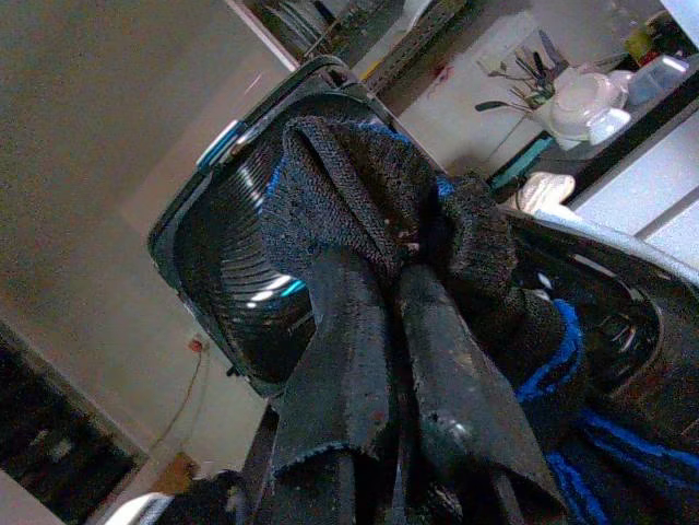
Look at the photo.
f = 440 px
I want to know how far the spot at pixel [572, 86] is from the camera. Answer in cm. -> 115.5 cm.
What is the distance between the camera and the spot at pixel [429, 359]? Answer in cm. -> 6.3 cm.
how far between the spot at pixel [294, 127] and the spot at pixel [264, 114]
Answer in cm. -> 68.1 cm.
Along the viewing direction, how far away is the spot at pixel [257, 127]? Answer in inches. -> 29.7 in.
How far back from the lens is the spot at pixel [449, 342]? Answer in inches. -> 2.6 in.
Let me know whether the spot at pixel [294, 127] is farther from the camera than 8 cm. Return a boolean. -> True
